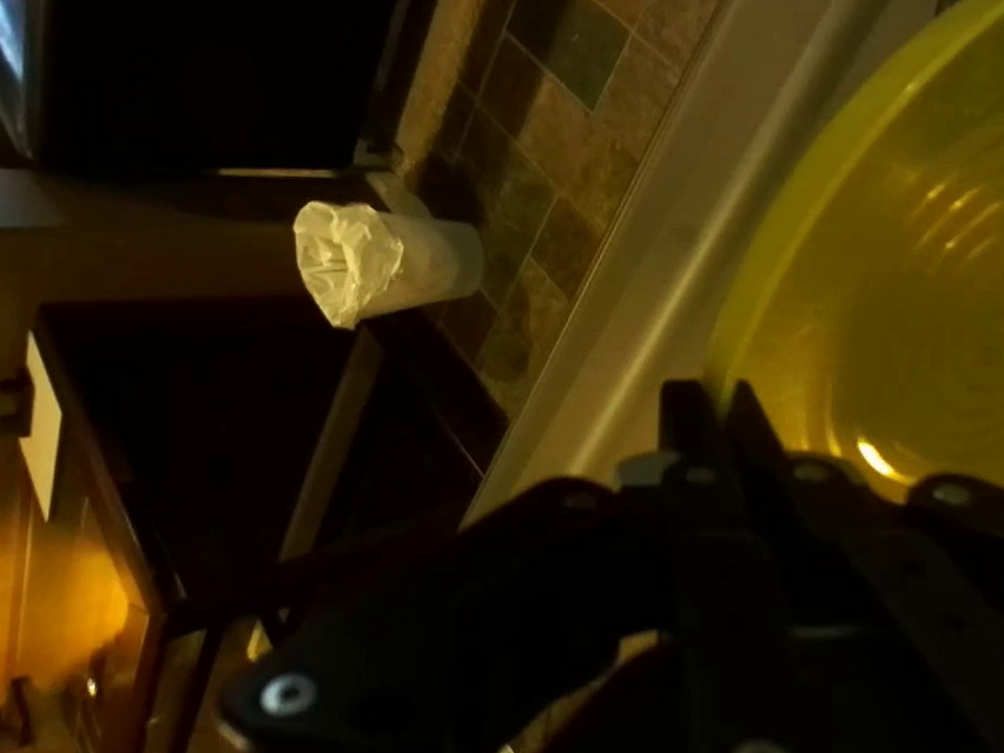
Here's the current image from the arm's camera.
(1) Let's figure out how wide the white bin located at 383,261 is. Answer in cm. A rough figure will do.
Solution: roughly 20 cm
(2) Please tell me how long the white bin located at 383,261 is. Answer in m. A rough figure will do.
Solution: roughly 0.38 m
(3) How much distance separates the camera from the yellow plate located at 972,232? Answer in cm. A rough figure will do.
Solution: roughly 19 cm
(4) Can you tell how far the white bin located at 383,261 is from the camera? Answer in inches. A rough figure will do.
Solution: roughly 65 in
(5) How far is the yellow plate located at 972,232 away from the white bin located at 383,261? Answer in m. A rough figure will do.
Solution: roughly 1.53 m
